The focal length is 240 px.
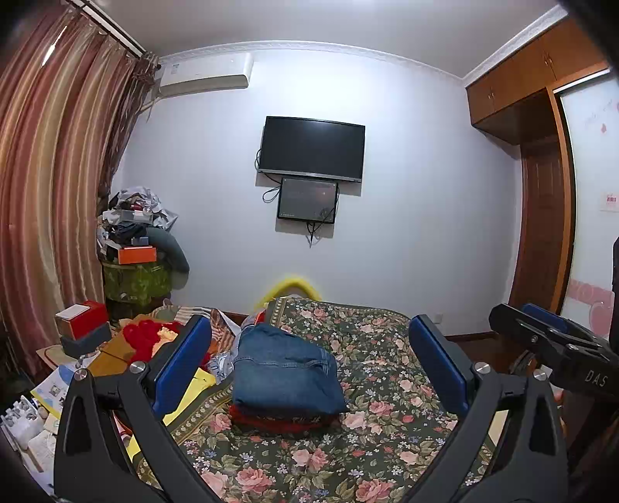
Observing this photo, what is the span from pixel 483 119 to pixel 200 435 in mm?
2501

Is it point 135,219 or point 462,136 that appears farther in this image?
point 462,136

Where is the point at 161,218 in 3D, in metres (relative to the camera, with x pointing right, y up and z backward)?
(-1.096, 0.233, -1.491)

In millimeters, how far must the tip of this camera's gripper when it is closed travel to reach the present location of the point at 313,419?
444

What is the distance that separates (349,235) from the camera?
170.1cm

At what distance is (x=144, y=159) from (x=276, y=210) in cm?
127.8

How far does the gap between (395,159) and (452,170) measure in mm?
547

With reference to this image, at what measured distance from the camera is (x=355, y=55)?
4.930ft

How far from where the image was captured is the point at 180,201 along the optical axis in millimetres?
1627

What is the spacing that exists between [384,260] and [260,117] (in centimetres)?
144.0

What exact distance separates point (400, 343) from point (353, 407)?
0.396 m

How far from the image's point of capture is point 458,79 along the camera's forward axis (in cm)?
153.1

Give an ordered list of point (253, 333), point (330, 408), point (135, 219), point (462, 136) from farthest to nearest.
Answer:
point (462, 136) → point (135, 219) → point (253, 333) → point (330, 408)

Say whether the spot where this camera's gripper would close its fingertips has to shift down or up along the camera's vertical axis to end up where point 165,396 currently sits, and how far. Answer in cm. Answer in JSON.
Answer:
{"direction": "down", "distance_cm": 2.5}

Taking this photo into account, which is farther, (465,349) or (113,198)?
(465,349)

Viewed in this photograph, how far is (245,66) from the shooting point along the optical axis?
1.373 meters

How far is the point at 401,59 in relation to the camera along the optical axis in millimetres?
1500

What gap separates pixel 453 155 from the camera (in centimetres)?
163.8

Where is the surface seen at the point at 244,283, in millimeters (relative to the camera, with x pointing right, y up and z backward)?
(-491, -246, -1724)

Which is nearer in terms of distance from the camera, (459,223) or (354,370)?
(354,370)

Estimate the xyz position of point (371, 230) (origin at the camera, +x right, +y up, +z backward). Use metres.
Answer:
(0.449, 0.150, -1.701)

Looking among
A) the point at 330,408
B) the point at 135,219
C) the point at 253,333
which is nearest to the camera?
the point at 330,408

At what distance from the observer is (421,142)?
1.620 metres

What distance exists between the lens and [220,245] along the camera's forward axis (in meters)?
1.682

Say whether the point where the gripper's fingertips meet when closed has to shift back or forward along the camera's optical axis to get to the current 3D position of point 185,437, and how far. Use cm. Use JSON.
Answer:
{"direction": "forward", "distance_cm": 17.2}

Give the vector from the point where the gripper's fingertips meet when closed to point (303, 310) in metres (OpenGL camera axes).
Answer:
(-0.028, -0.203, -0.801)

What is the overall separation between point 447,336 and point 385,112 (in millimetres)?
2032
